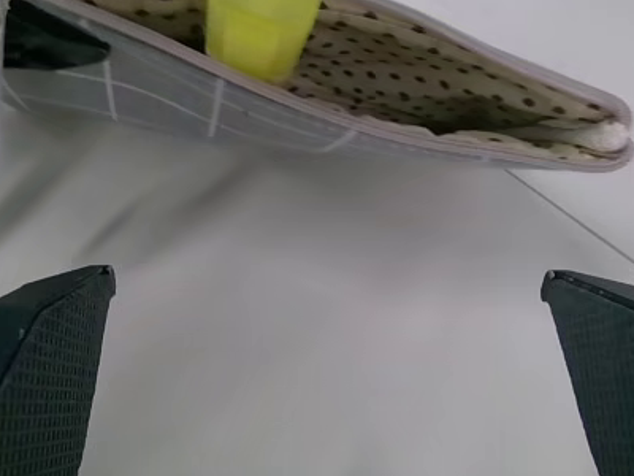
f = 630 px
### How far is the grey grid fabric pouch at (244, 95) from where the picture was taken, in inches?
~7.1 in

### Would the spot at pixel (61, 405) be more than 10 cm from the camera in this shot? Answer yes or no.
No

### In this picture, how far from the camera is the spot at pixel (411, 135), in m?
~0.194 m

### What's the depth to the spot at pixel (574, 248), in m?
~0.283 m

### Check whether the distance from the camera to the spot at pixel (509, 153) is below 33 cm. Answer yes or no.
Yes

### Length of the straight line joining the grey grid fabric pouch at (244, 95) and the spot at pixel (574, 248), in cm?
~17.4 cm

